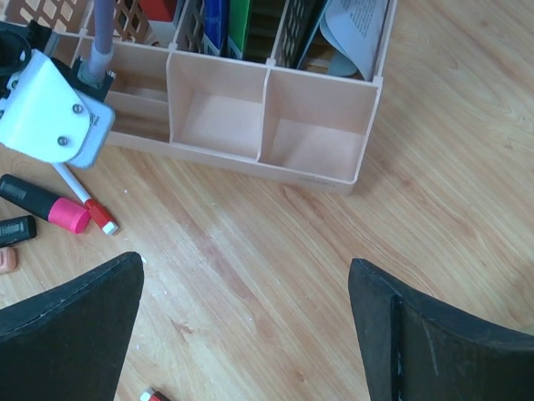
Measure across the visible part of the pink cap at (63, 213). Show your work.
True size ≈ 3.7 cm
Edge pixels: (51, 207), (86, 224)
Size in pixels = √((86 - 51)² + (224 - 207)²) = 39 px
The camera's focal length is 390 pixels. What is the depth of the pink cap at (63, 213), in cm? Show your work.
Depth = focal length × true size / size in pixels = 390 × 3.7 / 39 = 37.0 cm
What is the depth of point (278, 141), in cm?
37.0
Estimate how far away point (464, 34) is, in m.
0.372
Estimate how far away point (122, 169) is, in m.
0.389
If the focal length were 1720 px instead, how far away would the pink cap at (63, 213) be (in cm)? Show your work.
Depth = focal length × true size / size in pixels = 1720 × 3.7 / 39 = 163.2 cm
